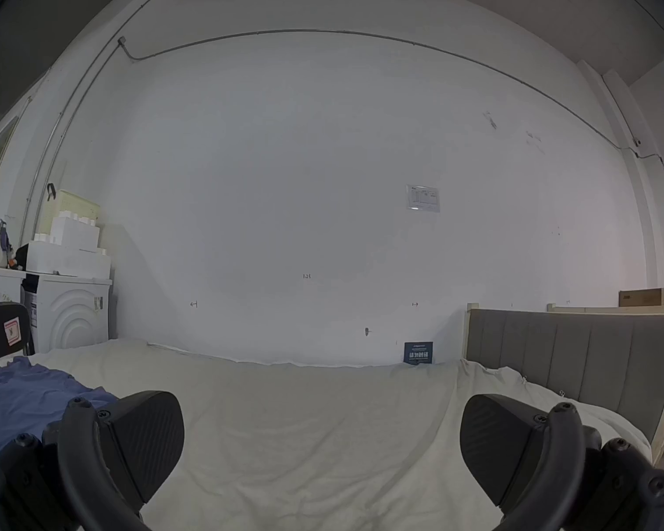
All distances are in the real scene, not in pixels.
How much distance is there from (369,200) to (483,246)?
80.3 cm

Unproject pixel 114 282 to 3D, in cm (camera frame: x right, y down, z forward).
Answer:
(-145.0, 10.3, 124.0)

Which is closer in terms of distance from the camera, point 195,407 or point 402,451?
point 402,451

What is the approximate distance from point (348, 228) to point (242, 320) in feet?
2.550

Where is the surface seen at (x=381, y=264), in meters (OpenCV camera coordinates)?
(0.277, -0.004, 1.363)

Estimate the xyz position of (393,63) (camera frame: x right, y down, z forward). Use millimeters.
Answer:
(515, -1663, 1577)

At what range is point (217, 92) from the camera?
4.743 feet

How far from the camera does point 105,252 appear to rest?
114.6 cm

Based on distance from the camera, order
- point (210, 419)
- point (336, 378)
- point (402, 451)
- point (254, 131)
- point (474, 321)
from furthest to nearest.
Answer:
point (254, 131) > point (474, 321) > point (336, 378) > point (210, 419) > point (402, 451)

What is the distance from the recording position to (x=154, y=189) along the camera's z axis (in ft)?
4.386

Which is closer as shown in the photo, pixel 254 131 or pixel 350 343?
pixel 350 343

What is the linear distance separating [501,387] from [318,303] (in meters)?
0.957

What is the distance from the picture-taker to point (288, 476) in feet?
1.154

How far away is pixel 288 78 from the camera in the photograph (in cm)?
148.7

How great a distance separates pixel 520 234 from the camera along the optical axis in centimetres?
146.3

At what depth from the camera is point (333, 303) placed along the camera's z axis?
131.7 centimetres

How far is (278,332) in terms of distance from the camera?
1275 mm

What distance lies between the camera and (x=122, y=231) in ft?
4.228

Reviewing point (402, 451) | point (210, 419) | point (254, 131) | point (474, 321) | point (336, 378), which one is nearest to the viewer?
point (402, 451)

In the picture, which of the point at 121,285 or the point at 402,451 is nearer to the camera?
the point at 402,451

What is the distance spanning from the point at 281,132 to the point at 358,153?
0.507m

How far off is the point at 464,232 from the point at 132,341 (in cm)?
206.1

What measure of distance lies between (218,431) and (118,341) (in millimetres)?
993
